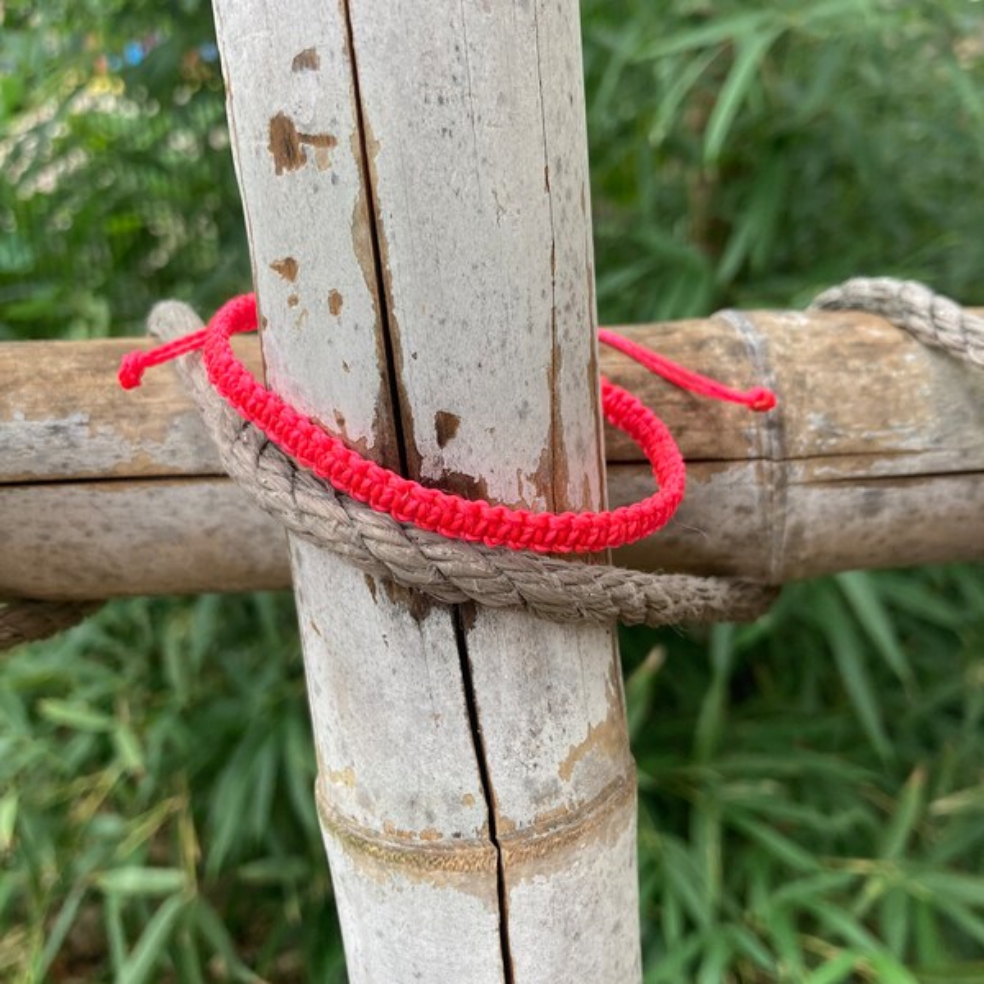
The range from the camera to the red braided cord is 0.230 metres.
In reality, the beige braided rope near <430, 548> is 0.008 metres wide.
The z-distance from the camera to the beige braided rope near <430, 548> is 0.233 metres.
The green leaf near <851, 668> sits 0.468 metres from the camera.
